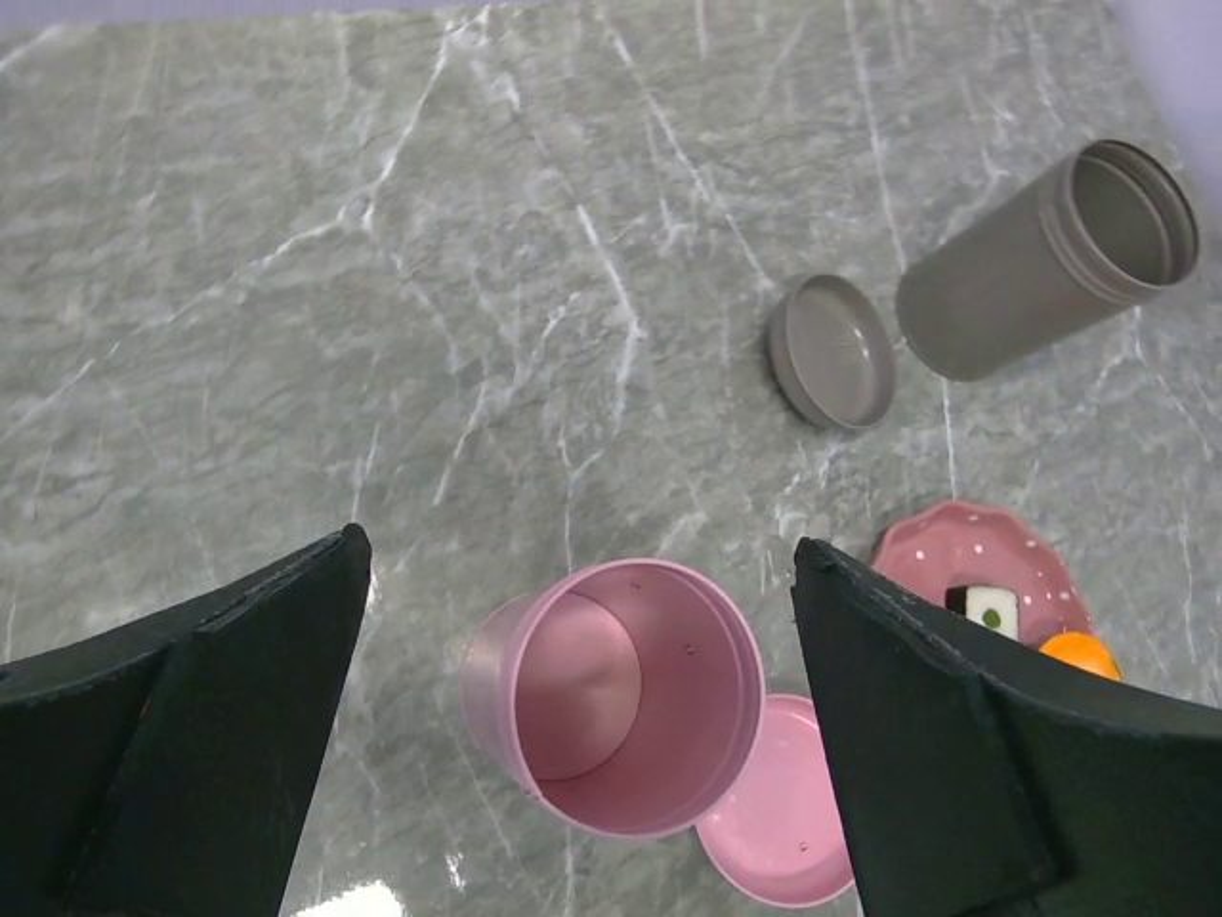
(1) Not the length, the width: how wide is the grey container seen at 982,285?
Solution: About 9.3 cm.
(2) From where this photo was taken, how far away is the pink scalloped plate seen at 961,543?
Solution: It's about 52.6 cm away.
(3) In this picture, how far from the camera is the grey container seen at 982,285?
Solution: It's about 49.7 cm away.
